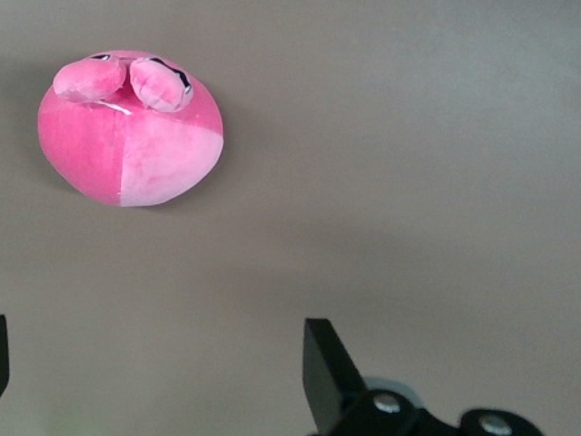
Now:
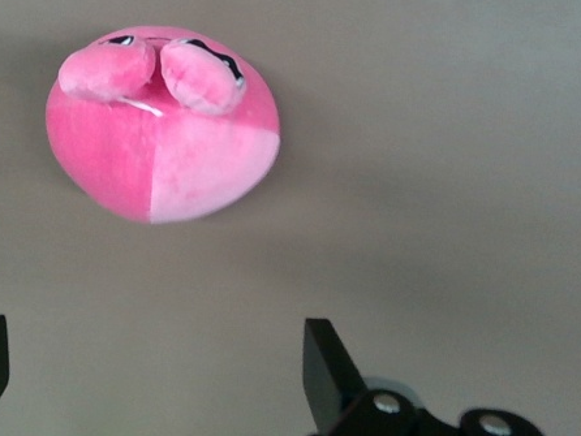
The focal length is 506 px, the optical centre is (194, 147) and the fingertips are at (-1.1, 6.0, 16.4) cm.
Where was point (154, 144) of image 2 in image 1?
[124, 136]
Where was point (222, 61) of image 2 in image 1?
[175, 73]
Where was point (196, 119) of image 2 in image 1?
[156, 117]
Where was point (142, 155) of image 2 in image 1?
[115, 145]
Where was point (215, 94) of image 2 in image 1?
[169, 95]
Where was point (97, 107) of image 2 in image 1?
[80, 109]
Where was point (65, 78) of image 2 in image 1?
[59, 83]
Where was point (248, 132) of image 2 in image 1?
[196, 130]
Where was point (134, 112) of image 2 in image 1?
[109, 112]
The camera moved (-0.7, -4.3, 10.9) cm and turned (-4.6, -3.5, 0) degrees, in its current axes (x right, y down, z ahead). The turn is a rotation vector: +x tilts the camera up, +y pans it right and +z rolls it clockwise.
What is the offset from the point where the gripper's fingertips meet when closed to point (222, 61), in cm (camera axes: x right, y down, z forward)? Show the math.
Match in image 1: (175, 73)
Lens distortion: small
With the camera's turn undone = (175, 73) rotated by (4.6, 3.5, 0) degrees = (206, 31)
Disparity in y = 31 - 61 = -30 px
Pixels from centre = 31 - 147 = -116 px
Depth = (focal length * move down - pixels from centre * move ahead) / disparity = (506 * (-4.3) - (-116) * 10.9) / (-30) = (-2175.8 - (-1264.4)) / (-30) = -911.4 / (-30) = 30.4 cm
Right of the camera = (x - centre x) * depth / focal length = (222 - 194) * 30.4 / 506 = 1.7 cm
Down from the camera = (y - centre y) * depth / focal length = (61 - 147) * 30.4 / 506 = -5.2 cm
From the fingertips = (right, down, depth) - fingertips = (1.7, -5.2, 30.4) - (-1.1, 6.0, 16.4) = (2.8, -11.2, 14.0) cm
Between the fingers? no
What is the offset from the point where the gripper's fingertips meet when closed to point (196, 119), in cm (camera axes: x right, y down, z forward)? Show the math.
Match in image 1: (156, 117)
Lens distortion: small
With the camera's turn undone = (156, 117) rotated by (4.6, 3.5, 0) degrees = (187, 76)
Disparity in y = 76 - 119 = -43 px
Pixels from centre = 76 - 147 = -71 px
Depth = (focal length * move down - pixels from centre * move ahead) / disparity = (506 * (-4.3) - (-71) * 10.9) / (-43) = (-2175.8 - (-773.9)) / (-43) = -1401.9 / (-43) = 32.6 cm
Right of the camera = (x - centre x) * depth / focal length = (196 - 194) * 32.6 / 506 = 0.1 cm
Down from the camera = (y - centre y) * depth / focal length = (119 - 147) * 32.6 / 506 = -1.8 cm
From the fingertips = (right, down, depth) - fingertips = (0.1, -1.8, 32.6) - (-1.1, 6.0, 16.4) = (1.2, -7.8, 16.2) cm
Between the fingers? no
